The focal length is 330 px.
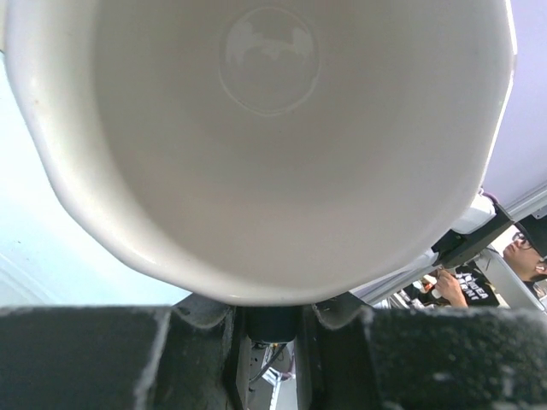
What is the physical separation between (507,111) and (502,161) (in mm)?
100

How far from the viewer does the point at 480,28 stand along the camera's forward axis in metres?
0.073

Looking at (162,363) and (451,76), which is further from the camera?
(451,76)

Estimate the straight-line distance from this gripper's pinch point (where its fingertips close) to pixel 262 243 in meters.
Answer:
0.064

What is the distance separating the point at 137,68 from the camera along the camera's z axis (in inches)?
3.45

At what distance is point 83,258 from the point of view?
1.393 feet

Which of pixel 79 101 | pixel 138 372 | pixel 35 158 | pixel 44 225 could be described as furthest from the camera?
pixel 35 158

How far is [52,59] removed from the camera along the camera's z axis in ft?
0.219

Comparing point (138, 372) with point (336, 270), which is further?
point (336, 270)

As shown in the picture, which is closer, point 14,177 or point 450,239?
point 14,177

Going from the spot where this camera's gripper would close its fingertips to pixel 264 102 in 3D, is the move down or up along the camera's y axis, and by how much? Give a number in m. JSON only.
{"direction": "up", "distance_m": 0.054}

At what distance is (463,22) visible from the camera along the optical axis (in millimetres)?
75

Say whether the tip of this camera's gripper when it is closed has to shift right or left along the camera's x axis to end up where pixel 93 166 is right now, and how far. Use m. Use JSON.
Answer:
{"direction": "left", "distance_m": 0.039}

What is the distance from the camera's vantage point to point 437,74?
0.083 meters

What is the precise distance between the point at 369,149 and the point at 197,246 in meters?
0.055

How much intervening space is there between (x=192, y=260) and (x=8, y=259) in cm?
39.1

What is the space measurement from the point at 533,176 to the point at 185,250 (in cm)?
82.6

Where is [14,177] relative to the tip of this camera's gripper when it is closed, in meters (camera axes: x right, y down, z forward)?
(-0.332, -0.057, 0.271)

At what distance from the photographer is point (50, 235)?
41.1 cm

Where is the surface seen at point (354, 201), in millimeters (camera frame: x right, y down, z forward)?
(21, -2, 91)

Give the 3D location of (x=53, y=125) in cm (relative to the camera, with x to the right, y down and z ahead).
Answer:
(-4.5, -1.7, 6.7)

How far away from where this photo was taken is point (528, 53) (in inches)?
23.59

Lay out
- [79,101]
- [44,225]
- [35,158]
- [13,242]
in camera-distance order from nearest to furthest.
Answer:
1. [79,101]
2. [13,242]
3. [44,225]
4. [35,158]

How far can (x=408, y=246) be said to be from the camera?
7.9 centimetres

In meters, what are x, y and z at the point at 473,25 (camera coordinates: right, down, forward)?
(0.044, -0.041, 0.074)

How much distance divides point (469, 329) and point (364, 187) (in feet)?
0.205

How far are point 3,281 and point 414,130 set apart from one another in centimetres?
41.7
